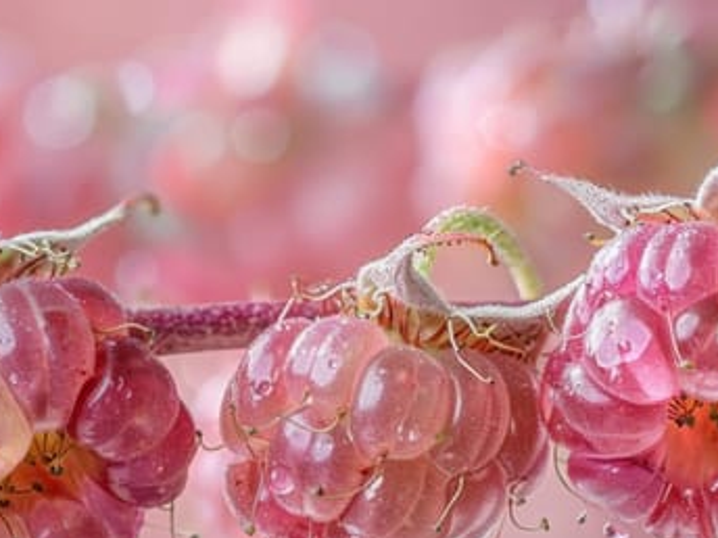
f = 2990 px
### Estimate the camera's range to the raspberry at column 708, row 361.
0.167 metres

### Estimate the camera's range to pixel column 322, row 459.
0.173 metres

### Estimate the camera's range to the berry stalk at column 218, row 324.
0.182 metres

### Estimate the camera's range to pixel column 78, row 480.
0.177 metres

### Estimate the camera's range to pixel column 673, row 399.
0.171 metres

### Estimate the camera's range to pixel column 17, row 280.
0.174 metres

